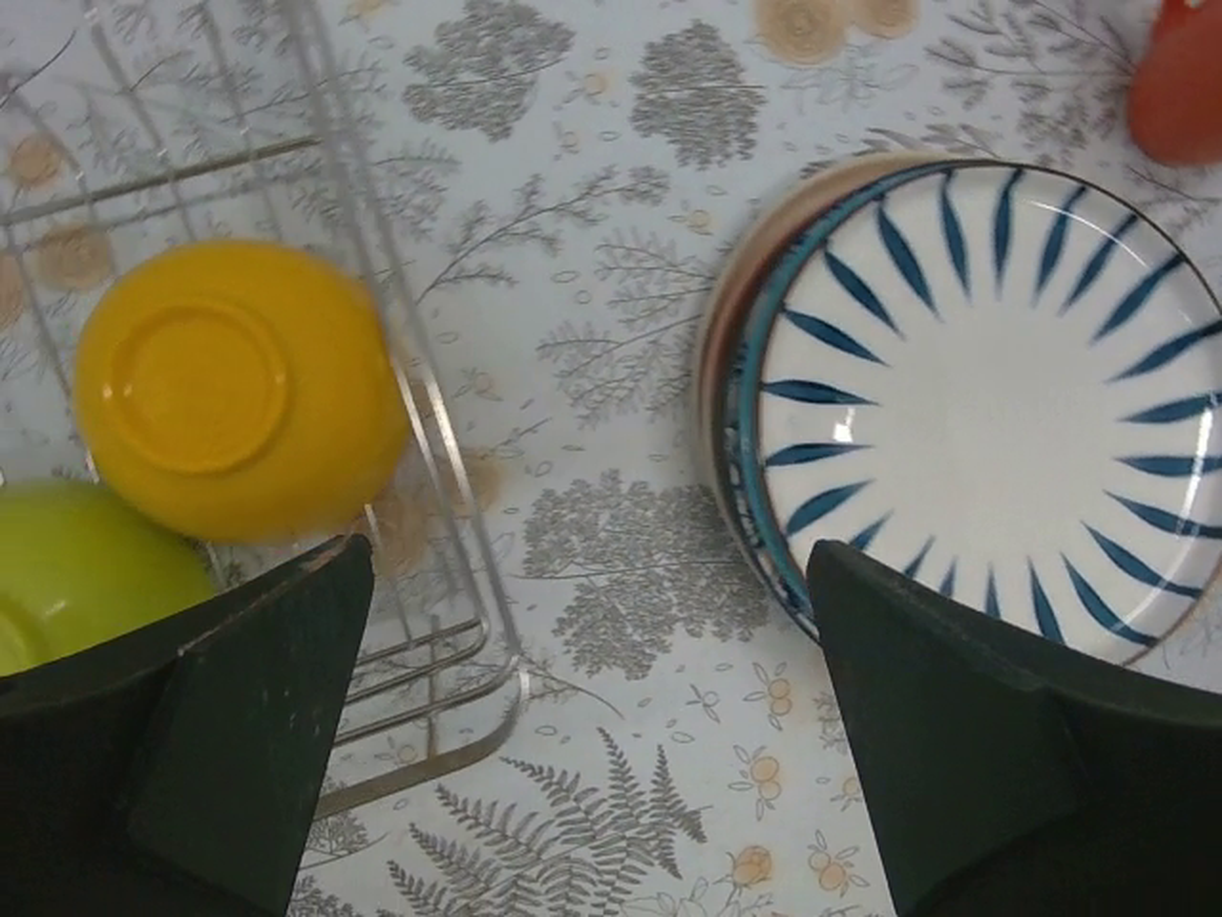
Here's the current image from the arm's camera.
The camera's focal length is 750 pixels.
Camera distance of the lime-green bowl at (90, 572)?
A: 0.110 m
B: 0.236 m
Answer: B: 0.236 m
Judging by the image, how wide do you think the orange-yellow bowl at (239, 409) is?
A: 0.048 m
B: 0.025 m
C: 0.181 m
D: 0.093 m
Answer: D: 0.093 m
